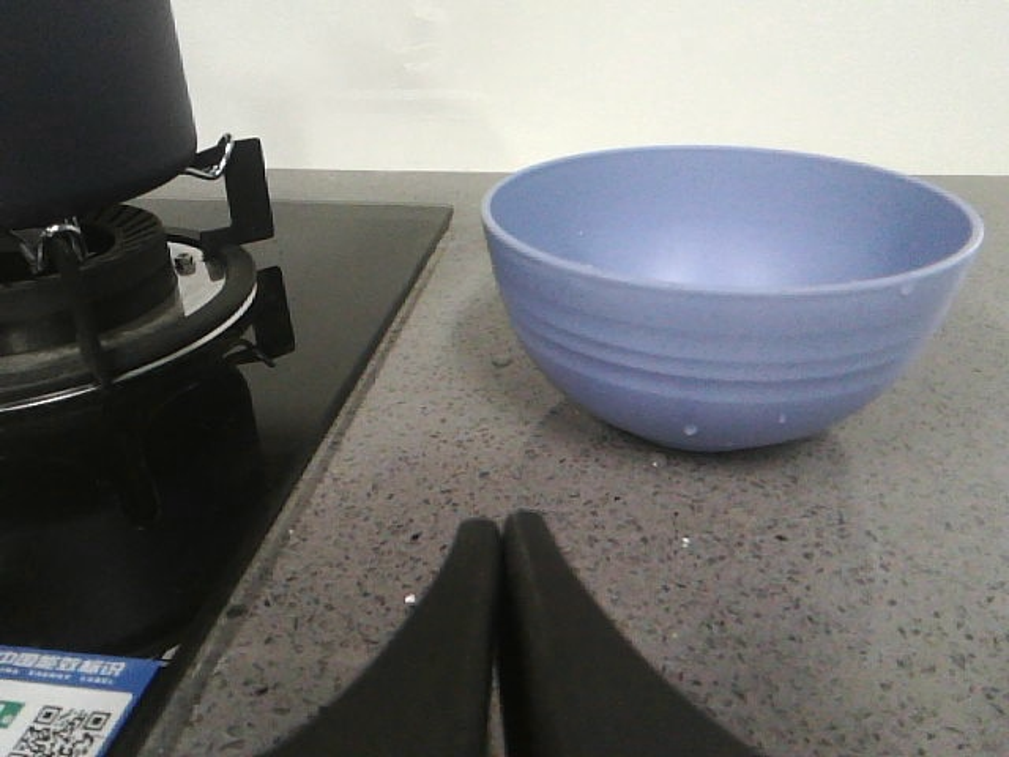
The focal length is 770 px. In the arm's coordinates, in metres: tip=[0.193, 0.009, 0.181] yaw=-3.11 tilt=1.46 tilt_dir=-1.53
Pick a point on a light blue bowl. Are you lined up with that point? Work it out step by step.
Light blue bowl: pixel (719, 298)
Where the gripper would land if it went straight down: below the picture
Offset right in the picture ≈ 0.051 m
Offset up in the picture ≈ 0.078 m
Picture right, in the arm's axes = (cos(yaw), sin(yaw)) = (cos(-3.11), sin(-3.11)) = (-1.000, -0.032)
Picture up, in the arm's axes = (-sin(yaw), cos(yaw)) = (0.032, -1.000)
Move = offset right · picture right + offset up · picture up = 0.051 · (-1.000, -0.032) + 0.078 · (0.032, -1.000) = (-0.049, -0.080) m
New position = tip + move = (0.193, 0.009) + (-0.049, -0.080) = (0.144, -0.071) m
Length of the move = √((-0.049)² + (-0.080)²) = 0.094 m
Lined up (within 0.02 m)? 0.094 ≥ 0.02, so no
